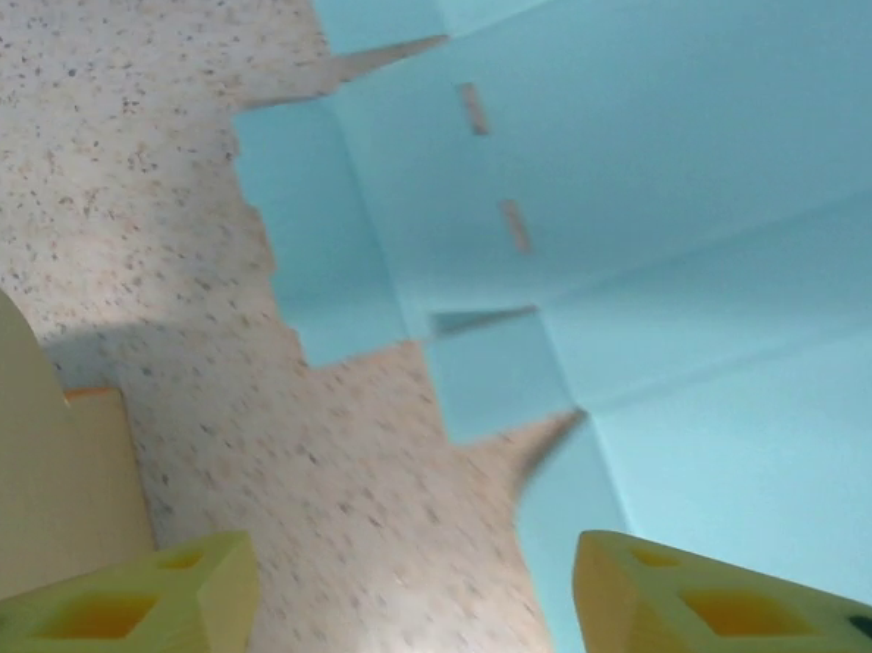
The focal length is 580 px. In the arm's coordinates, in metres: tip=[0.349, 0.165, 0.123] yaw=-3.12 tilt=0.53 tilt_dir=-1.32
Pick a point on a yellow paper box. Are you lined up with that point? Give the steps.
Yellow paper box: pixel (8, 458)
Going straight down, the gripper lands at: (456, 461)
Offset right in the picture ≈ -0.110 m
Offset up in the picture ≈ 0.010 m
Picture right, in the arm's axes = (cos(yaw), sin(yaw)) = (cos(-3.12), sin(-3.12)) = (-1.000, -0.022)
Picture up, in the arm's axes = (-sin(yaw), cos(yaw)) = (0.022, -1.000)
Move = offset right * picture right + offset up * picture up = -0.110 * (-1.000, -0.022) + 0.010 * (0.022, -1.000) = (0.110, -0.008) m
Goal = tip + move = (0.349, 0.165) + (0.110, -0.008) = (0.459, 0.157) m
Length of the move = sqrt(0.110^2 + (-0.008)^2) = 0.110 m
Lined up (within 0.02 m)? 0.110 >= 0.02, so no
